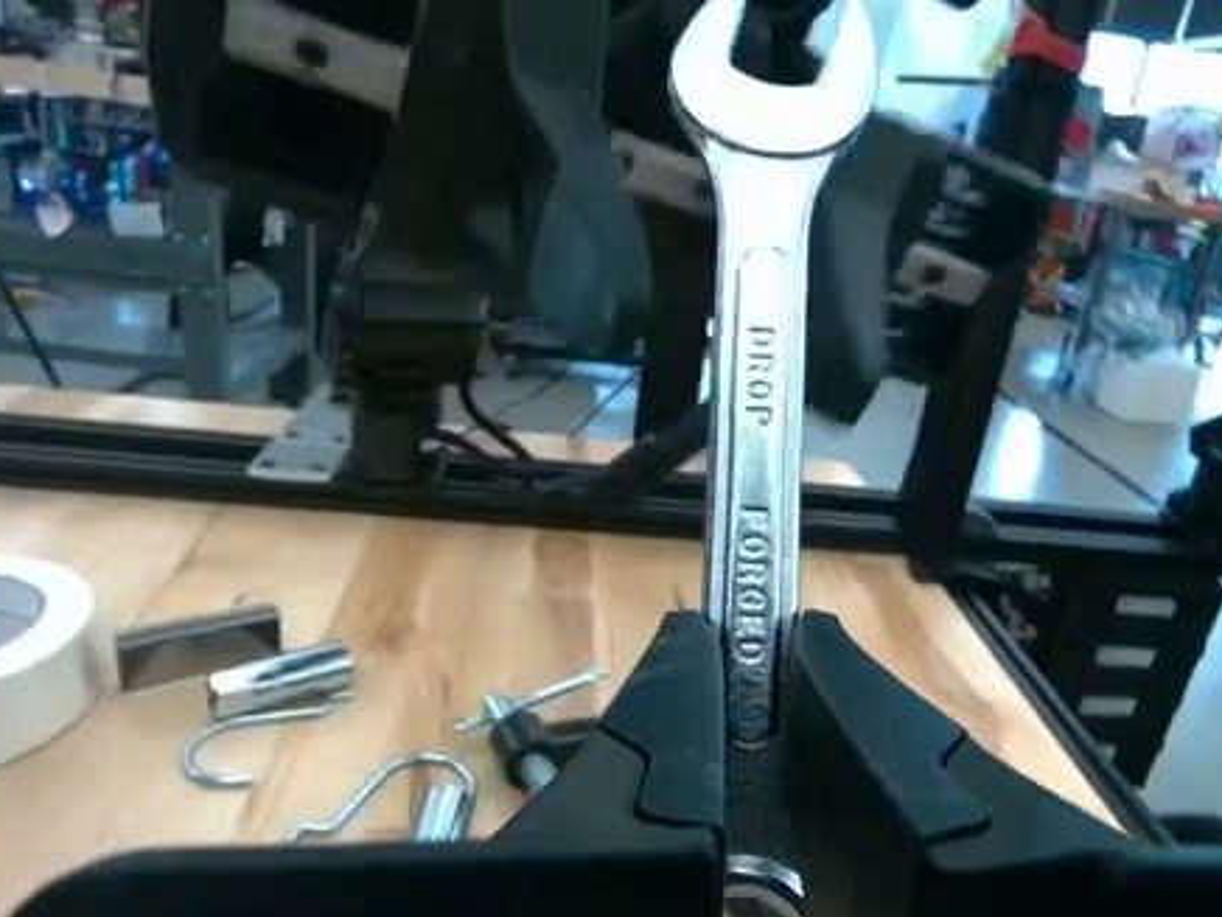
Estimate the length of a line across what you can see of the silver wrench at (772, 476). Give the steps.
Actual size ≈ 7.9 cm
Opposite edges: (772, 85), (772, 710)
Apparent size = 710 - 85 = 625 px
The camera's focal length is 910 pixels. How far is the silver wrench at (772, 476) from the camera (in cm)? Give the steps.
Distance = focal length * actual size / apparent size = 910 * 7.9 / 625 = 11.5 cm
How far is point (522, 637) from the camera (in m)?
0.470
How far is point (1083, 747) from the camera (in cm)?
44.4
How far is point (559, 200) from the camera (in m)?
0.138
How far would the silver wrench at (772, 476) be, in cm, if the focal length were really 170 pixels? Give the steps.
Distance = focal length * actual size / apparent size = 170 * 7.9 / 625 = 2.1 cm
